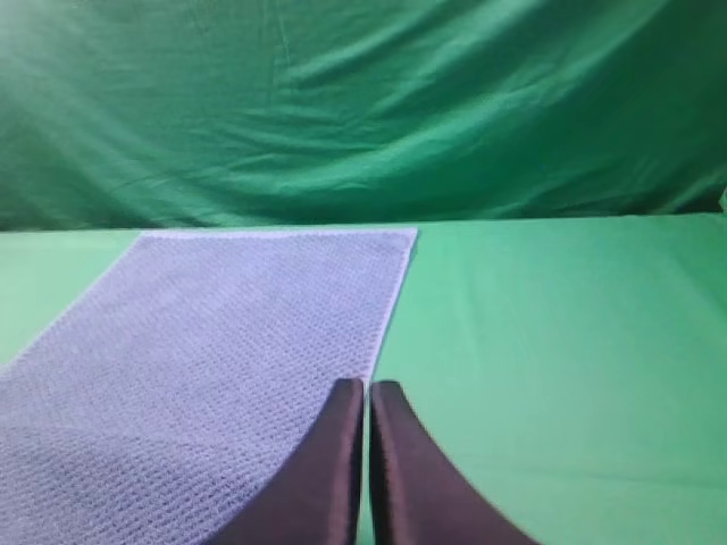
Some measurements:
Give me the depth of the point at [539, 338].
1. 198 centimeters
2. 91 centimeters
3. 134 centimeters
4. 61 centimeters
4. 61 centimeters
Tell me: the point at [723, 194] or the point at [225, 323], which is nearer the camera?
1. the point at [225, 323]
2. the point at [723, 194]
1. the point at [225, 323]
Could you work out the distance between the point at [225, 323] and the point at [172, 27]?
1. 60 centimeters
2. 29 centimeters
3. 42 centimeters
3. 42 centimeters
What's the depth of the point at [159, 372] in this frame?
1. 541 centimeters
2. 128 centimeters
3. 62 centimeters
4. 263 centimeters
3. 62 centimeters
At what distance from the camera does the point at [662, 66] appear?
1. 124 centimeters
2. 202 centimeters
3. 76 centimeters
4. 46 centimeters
3. 76 centimeters
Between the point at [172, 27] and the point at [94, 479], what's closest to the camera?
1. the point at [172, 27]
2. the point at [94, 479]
2. the point at [94, 479]
